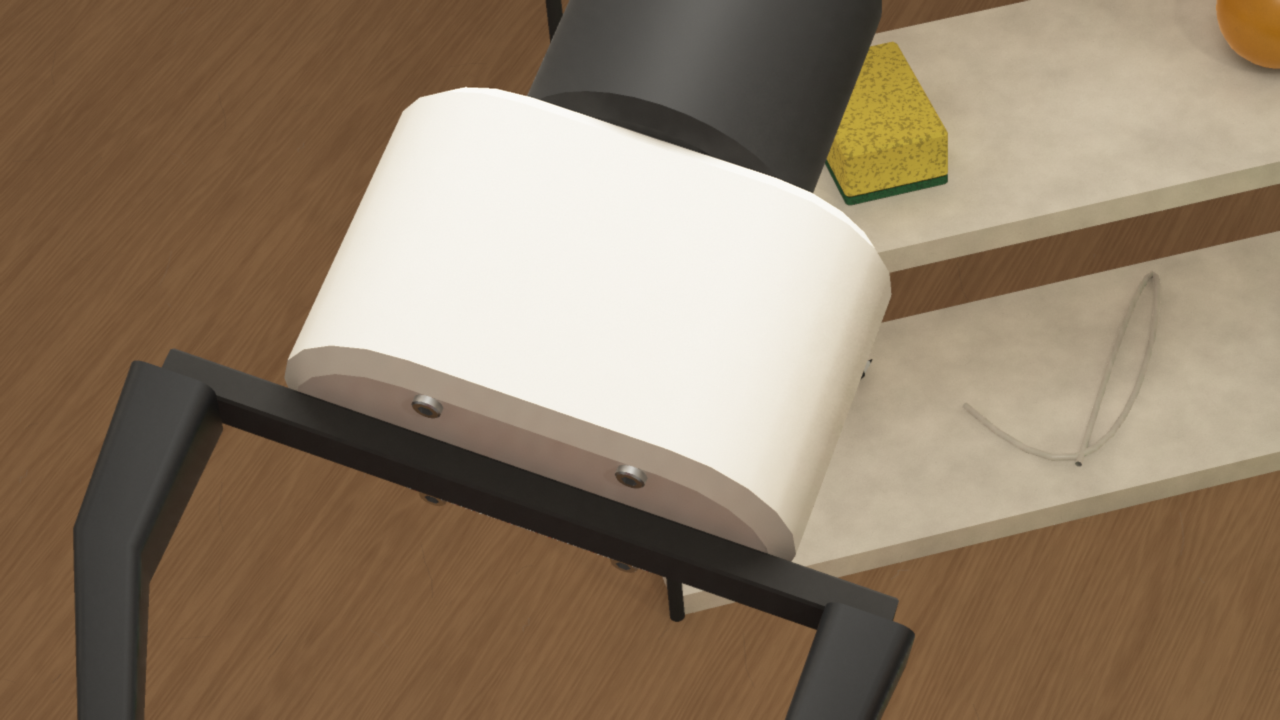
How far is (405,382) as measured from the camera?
1.572ft

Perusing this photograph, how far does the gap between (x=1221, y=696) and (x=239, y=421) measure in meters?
1.441

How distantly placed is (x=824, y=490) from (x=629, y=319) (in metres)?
1.522

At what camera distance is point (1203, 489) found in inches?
78.61

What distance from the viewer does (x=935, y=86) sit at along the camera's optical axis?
1.906m

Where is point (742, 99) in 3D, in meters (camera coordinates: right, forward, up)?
(0.017, 0.501, 0.043)

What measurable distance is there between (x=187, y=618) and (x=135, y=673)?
1524 mm

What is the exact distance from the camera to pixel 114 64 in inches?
95.88

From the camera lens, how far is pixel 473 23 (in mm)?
2442

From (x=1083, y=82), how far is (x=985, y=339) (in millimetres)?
254

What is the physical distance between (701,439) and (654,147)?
5.2cm

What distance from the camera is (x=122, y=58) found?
2.441m

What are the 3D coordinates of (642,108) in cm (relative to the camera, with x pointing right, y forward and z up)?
(0.0, 49.8, 4.1)

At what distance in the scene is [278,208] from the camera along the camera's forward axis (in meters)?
2.284

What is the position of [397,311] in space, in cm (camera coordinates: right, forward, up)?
(-3.8, 48.3, 0.8)

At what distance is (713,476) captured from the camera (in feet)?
1.554

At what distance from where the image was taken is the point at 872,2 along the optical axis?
0.527 metres

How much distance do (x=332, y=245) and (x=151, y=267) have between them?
0.133 m
